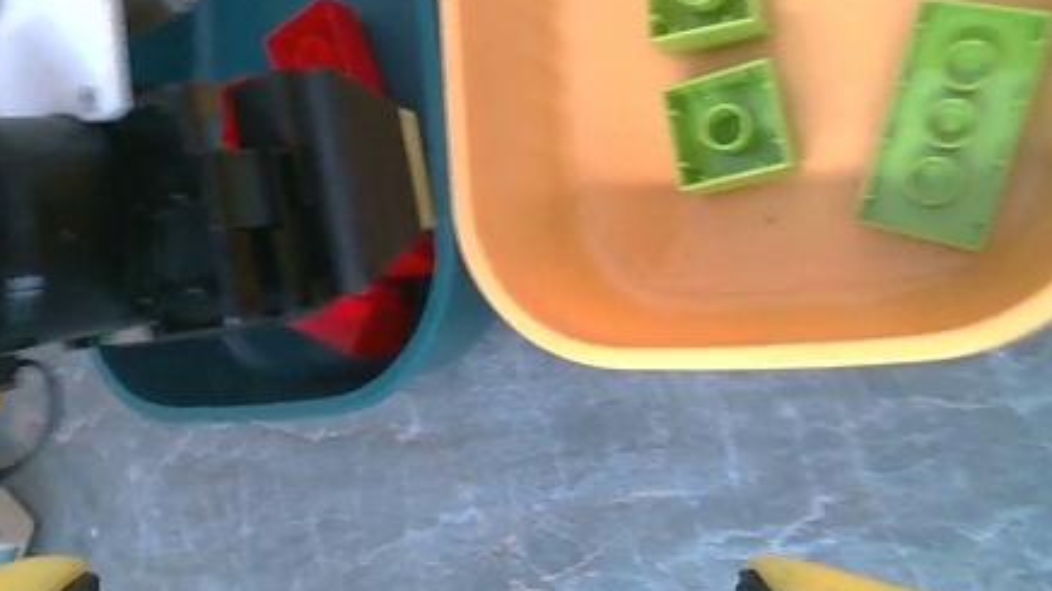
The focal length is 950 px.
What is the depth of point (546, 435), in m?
0.322
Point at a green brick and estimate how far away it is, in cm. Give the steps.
Pixel: (971, 73)
Edges: (921, 236), (992, 6)
Apparent size = √((992 − 921)² + (236 − 6)²) = 241 px
True size ≈ 6.3 cm
Depth = focal length × true size / apparent size = 950 × 6.3 / 241 = 24.8 cm
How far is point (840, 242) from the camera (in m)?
0.273
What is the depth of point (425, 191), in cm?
27.8
